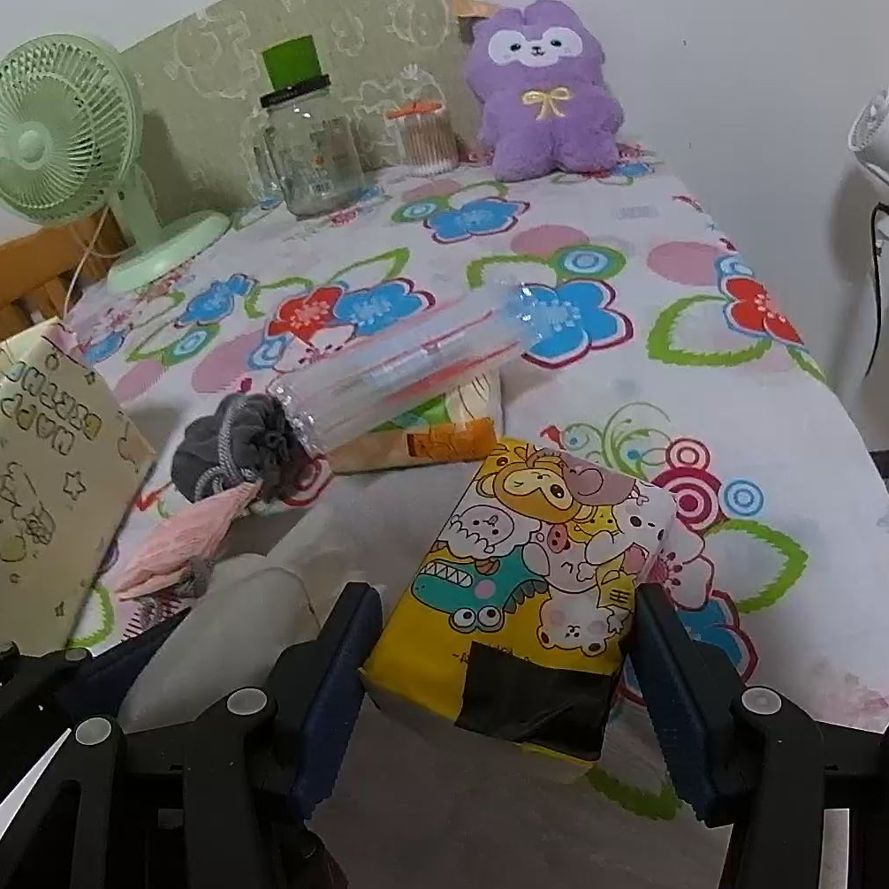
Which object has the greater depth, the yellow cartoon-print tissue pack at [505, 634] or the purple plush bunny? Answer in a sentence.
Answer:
The more distant is the purple plush bunny.
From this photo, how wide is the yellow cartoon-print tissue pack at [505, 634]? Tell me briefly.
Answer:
Maybe 46 millimetres.
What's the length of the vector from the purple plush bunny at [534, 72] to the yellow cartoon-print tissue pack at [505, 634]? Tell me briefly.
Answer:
Just about 493 millimetres.
